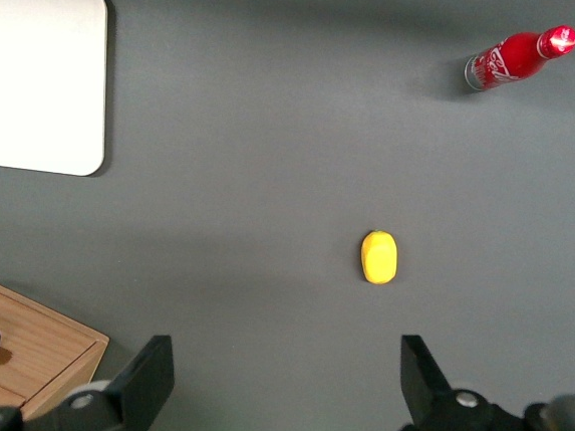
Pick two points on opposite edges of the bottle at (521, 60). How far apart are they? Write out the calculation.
True size ≈ 4.9 cm
Edges: (513, 35), (527, 77)
Size in pixels = sqrt((527 - 513)^2 + (77 - 35)^2) = 44 px
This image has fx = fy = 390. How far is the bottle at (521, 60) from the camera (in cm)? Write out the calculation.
Distance from the camera = focal length * true size / size in pixels = 390 * 4.9 / 44 = 43.4 cm
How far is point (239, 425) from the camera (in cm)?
65.5
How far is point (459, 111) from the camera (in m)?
0.560
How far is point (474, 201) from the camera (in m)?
0.584
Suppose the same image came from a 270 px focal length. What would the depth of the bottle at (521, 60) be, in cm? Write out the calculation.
Distance from the camera = focal length * true size / size in pixels = 270 * 4.9 / 44 = 30.1 cm
